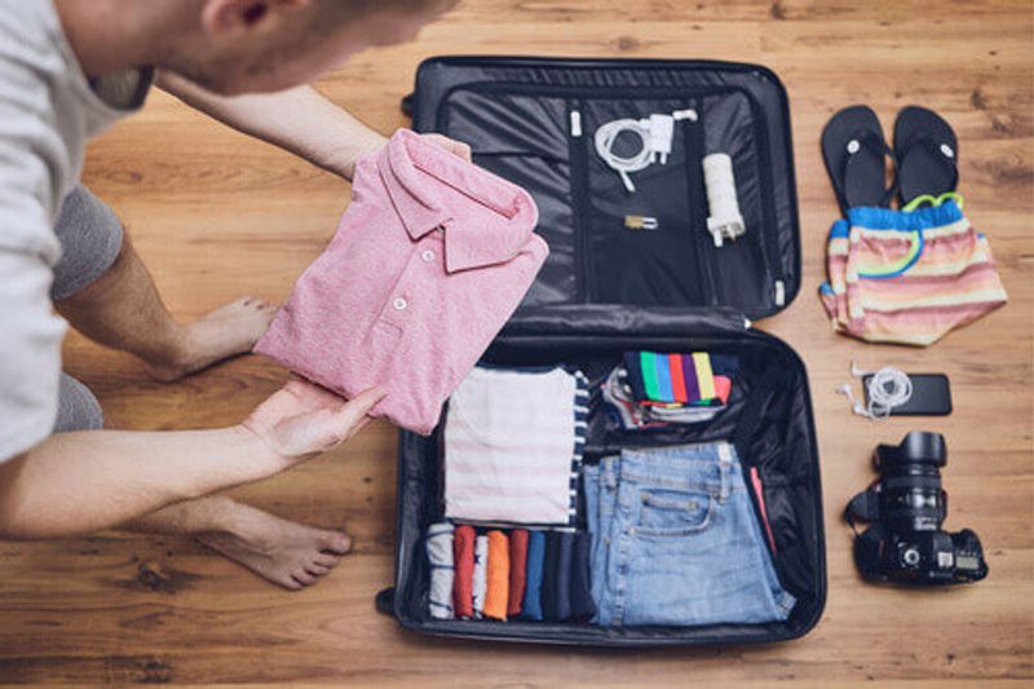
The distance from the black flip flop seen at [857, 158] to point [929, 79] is 0.22 m.
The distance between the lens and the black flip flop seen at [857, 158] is 2.10 m.
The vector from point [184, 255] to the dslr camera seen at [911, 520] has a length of 1.24 m.
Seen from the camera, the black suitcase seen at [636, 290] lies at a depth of 1.95 m.
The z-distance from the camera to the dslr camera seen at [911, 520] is 1.88 m.
